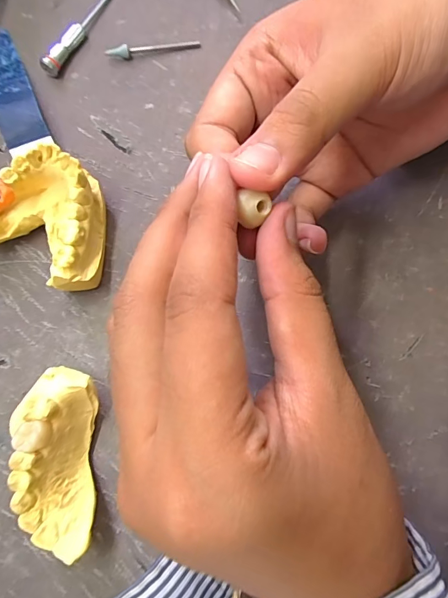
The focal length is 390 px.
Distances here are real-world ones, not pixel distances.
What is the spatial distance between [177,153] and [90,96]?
5.5cm

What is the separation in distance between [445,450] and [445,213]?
11.3 centimetres

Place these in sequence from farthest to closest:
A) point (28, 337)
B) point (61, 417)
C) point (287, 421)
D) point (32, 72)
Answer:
1. point (32, 72)
2. point (28, 337)
3. point (61, 417)
4. point (287, 421)

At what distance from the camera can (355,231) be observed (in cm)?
19.1

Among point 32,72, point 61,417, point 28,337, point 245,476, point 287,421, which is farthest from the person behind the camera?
point 32,72

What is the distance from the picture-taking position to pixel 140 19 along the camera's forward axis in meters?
0.213

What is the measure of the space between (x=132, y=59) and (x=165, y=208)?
14.6cm

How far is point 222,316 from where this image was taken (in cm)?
8.7

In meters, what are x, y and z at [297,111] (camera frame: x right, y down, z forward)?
(0.020, -0.050, 0.104)

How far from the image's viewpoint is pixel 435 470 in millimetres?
171

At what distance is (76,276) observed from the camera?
16.8cm

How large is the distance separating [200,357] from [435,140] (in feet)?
0.437

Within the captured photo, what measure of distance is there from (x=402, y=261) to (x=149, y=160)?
5.32 inches

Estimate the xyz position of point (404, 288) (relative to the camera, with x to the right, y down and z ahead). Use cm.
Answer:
(8.7, -0.5, 18.6)

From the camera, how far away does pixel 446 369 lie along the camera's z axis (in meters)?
0.179

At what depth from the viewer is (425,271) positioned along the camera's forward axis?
0.188 m

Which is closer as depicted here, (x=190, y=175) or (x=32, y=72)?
(x=190, y=175)

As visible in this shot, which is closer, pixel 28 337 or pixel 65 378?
pixel 65 378

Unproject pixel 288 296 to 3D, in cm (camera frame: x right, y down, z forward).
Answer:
(1.7, -0.1, 10.4)

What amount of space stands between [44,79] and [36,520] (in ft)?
0.680

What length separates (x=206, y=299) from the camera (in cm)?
8.7

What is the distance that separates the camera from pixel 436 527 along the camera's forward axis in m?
0.168

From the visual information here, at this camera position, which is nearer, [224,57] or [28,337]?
[28,337]
